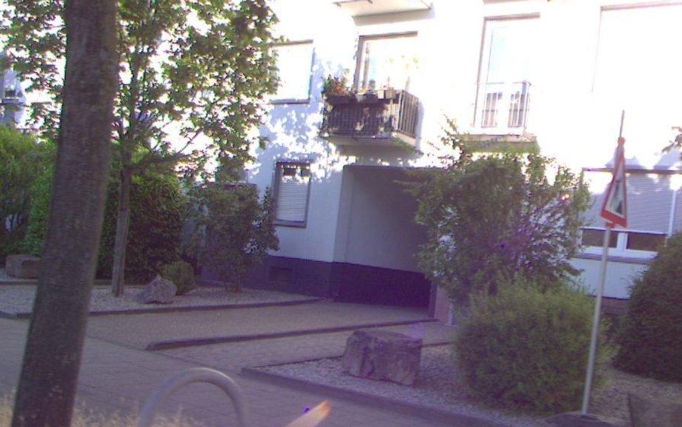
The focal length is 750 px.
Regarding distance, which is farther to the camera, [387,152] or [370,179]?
[370,179]

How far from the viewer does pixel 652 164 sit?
43.6ft

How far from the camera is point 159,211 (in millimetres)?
19424

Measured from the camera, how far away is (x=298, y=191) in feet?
62.9

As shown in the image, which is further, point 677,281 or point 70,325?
point 677,281

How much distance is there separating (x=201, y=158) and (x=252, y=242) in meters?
2.12

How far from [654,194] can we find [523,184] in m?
5.02

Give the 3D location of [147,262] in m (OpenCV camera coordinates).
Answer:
(-4.74, 1.21, 19.42)

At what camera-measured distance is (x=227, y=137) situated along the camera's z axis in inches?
548

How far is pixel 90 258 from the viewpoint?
4.12 m

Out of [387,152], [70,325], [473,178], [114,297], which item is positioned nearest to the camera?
[70,325]

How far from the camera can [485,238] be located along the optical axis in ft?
33.3

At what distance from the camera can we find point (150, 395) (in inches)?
286

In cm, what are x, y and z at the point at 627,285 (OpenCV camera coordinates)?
(532, 126, 1325)

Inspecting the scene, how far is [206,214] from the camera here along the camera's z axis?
20928 mm

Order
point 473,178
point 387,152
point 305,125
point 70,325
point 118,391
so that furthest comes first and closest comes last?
point 305,125 → point 387,152 → point 473,178 → point 118,391 → point 70,325

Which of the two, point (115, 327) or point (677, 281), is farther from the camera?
point (115, 327)

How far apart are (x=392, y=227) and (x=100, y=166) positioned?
1601 cm

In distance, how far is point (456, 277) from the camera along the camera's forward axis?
9.96 meters

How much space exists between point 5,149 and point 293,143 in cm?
749

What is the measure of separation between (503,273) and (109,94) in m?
6.28

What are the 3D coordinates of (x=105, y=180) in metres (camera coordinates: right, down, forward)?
(-1.24, -0.16, 4.23)

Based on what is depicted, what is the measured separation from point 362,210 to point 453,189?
362 inches
